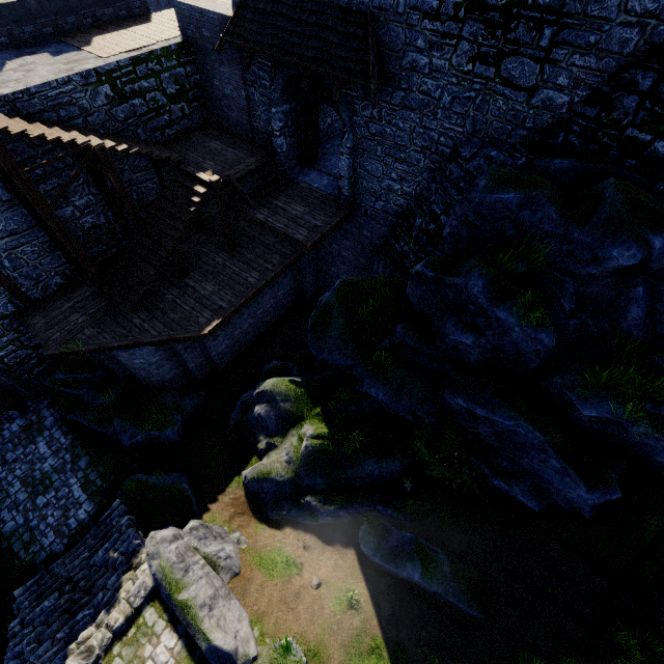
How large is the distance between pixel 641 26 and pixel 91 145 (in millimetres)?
13629

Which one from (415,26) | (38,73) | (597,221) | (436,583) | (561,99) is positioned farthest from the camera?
(38,73)

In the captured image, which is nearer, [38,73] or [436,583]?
[436,583]

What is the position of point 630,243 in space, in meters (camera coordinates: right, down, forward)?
(5.78, -1.72, 6.43)

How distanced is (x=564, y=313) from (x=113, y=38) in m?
17.4

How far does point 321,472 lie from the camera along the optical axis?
1103 cm

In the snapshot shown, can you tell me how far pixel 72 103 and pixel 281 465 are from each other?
13.6 meters

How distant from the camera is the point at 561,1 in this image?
6582 mm

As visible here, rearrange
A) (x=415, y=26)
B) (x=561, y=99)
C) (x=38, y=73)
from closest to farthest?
1. (x=561, y=99)
2. (x=415, y=26)
3. (x=38, y=73)

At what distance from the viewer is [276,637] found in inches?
338

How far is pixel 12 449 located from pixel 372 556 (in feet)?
48.1

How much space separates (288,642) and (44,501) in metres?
10.3

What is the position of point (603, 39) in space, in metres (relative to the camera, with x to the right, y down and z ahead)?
(5.39, -5.80, 6.59)

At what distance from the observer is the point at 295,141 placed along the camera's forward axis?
1368 cm

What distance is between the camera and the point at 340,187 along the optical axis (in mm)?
12680

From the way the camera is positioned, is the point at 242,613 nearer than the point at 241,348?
Yes

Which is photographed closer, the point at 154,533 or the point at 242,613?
the point at 242,613

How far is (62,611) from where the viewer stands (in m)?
9.24

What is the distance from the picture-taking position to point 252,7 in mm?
10047

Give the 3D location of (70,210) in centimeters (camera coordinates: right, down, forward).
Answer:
(-950, -442, 1204)

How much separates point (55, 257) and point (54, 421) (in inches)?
270

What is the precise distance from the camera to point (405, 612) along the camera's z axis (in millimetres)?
9602

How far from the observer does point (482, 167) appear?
8852mm
